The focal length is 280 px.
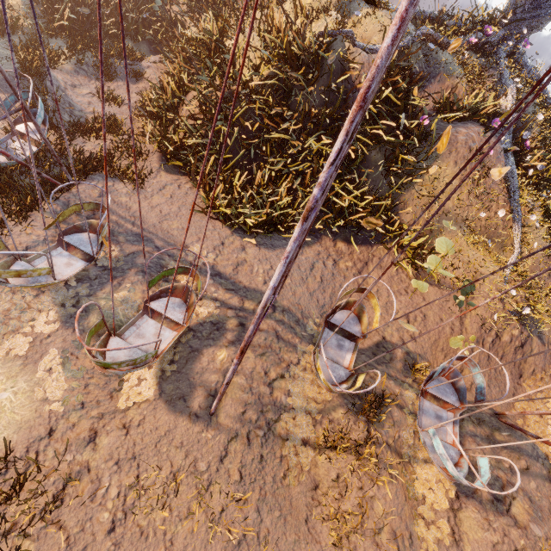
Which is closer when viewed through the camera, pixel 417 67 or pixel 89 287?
pixel 89 287

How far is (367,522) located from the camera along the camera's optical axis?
450cm

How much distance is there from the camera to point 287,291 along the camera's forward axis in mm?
6996

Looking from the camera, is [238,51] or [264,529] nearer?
[264,529]

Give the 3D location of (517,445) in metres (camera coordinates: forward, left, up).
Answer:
(6.11, -5.37, -3.77)

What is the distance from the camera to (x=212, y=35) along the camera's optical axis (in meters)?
9.30

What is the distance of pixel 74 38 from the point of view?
12.3 m

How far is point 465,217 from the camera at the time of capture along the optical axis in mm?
9039

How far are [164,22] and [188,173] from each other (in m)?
11.3

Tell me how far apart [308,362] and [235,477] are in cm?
272

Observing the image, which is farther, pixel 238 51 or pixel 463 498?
pixel 238 51

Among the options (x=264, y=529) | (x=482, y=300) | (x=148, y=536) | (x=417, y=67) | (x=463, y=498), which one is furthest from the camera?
(x=417, y=67)

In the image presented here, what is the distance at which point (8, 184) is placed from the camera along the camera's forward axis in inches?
269

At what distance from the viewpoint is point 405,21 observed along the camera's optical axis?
5.74 feet

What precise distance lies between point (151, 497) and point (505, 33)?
18.9 meters

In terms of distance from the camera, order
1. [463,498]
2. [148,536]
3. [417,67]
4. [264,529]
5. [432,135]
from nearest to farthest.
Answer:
[148,536], [264,529], [463,498], [432,135], [417,67]

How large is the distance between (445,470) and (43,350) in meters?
7.62

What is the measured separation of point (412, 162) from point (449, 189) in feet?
5.57

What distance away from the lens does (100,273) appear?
6297 mm

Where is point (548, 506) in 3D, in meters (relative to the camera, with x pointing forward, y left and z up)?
(5.58, -5.54, -4.68)

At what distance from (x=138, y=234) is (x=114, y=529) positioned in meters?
5.75

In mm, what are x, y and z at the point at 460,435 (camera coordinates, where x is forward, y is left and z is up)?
(6078, -4074, -3523)

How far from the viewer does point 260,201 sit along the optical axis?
792 cm
